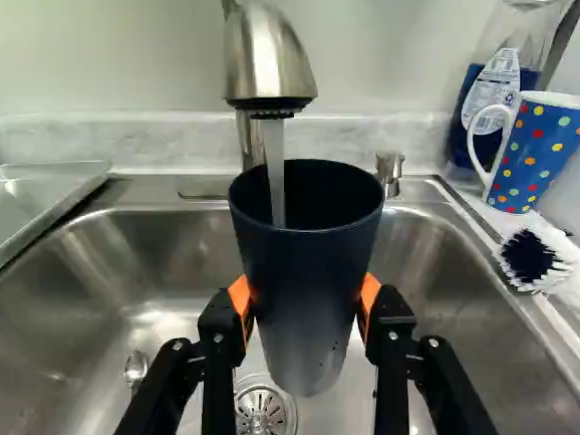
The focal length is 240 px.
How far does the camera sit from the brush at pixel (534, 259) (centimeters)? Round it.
19 centimeters.

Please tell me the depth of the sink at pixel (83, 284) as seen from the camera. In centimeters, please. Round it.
31 centimeters.

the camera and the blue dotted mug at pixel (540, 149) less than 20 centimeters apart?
No.

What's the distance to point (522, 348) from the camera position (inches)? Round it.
7 inches.

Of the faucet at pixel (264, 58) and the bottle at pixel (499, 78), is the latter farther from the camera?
Yes.

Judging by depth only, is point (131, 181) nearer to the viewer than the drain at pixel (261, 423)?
No.

